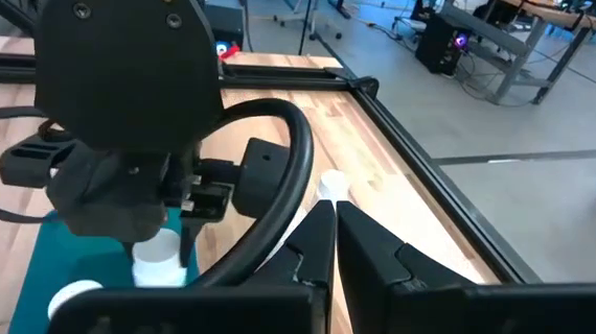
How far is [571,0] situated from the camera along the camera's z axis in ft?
8.660

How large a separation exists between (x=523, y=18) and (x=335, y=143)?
11.472ft

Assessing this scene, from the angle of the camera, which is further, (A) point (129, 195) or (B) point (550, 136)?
(B) point (550, 136)

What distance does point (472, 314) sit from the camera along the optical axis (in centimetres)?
3.6

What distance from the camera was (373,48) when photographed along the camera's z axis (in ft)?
12.023

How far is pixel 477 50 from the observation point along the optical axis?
3.275m

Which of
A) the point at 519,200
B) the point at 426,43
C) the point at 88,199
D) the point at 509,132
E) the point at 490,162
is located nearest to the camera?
the point at 88,199

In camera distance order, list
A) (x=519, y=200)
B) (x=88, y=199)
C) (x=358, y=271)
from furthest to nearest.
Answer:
(x=519, y=200), (x=88, y=199), (x=358, y=271)

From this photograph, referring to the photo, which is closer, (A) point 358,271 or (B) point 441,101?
(A) point 358,271

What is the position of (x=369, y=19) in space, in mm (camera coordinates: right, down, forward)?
(953, -1963, 4439)

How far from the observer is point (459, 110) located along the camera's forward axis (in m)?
2.856

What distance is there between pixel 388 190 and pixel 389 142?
0.457 feet

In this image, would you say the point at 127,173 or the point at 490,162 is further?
the point at 490,162

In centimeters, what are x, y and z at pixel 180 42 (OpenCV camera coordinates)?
(-4.0, -4.3, 11.7)

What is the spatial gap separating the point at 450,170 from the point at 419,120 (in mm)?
580

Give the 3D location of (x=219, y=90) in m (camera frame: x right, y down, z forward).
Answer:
(-0.030, -0.029, 0.130)

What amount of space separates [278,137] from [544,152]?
9.052 feet

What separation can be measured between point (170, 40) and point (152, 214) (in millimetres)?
88

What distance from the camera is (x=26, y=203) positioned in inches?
15.43

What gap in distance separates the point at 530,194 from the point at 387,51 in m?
2.167

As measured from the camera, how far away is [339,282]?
38.4 centimetres

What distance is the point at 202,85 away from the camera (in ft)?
0.410

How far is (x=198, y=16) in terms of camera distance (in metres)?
0.115
